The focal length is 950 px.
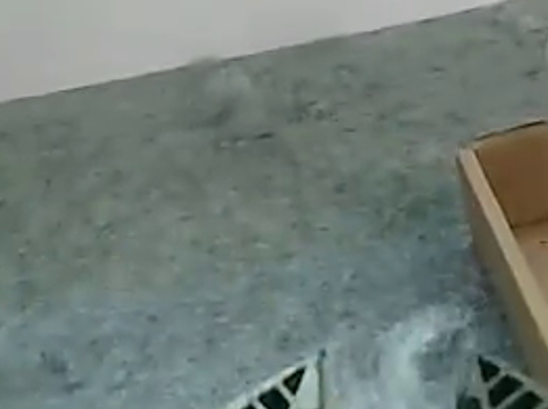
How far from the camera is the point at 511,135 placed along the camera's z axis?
0.32 m

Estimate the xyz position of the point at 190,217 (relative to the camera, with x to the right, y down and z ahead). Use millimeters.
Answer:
(-34, 5, 391)

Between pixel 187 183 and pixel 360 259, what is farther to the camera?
pixel 187 183

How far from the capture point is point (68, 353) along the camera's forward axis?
13.51 inches

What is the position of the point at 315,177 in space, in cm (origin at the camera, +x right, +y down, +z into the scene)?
(1.7, -1.1, 39.4)

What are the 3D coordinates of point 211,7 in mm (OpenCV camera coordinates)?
(-30, -96, 473)

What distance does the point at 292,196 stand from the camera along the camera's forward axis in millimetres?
388

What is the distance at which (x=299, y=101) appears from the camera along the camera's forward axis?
0.44 metres

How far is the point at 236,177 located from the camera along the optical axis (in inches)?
15.96

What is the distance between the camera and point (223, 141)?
1.406 feet

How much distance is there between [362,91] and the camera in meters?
0.44

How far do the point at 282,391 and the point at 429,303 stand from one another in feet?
0.69

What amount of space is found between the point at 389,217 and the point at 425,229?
1.7cm

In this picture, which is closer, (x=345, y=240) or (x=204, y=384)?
(x=204, y=384)

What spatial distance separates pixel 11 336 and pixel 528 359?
0.19 meters

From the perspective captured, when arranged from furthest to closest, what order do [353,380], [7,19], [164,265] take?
[7,19], [164,265], [353,380]

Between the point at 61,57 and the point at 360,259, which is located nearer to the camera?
the point at 360,259

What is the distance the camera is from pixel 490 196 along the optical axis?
0.30 metres

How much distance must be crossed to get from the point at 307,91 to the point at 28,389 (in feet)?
0.63

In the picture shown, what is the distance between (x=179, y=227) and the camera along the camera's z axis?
38.6 cm

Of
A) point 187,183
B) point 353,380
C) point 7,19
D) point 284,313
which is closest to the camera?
point 353,380

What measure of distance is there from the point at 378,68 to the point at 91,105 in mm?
141

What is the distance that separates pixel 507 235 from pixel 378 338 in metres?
0.06
